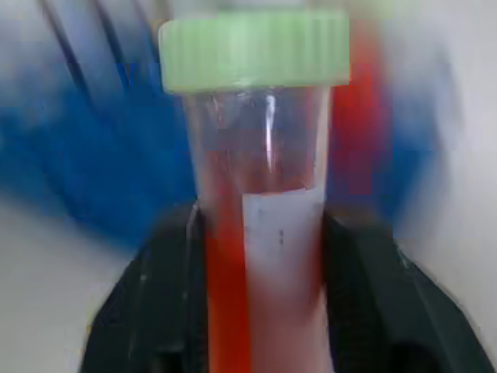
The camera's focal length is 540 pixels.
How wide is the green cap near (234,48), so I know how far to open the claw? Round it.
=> The width of the green cap near (234,48) is 1cm.
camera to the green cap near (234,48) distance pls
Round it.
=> The range from the camera to the green cap near (234,48) is 8cm.
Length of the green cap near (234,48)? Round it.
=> Tip to tip, the green cap near (234,48) measures about 3cm.
